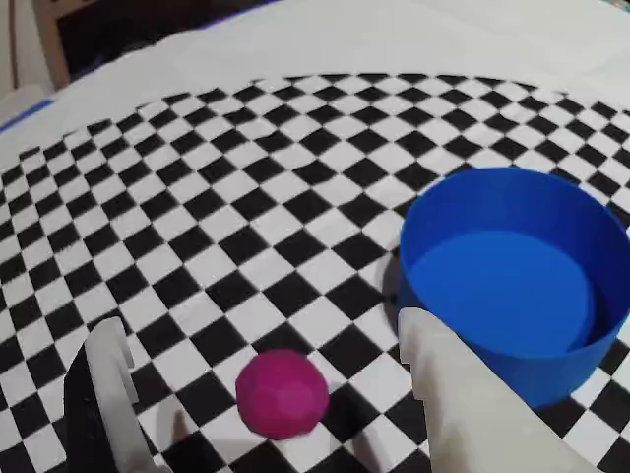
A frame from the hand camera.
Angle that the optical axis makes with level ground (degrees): 46
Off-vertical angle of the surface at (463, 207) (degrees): 2
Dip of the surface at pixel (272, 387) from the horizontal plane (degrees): 12
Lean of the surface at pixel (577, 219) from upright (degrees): 3
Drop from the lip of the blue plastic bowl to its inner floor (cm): 4.0
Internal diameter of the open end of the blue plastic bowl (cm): 9.8
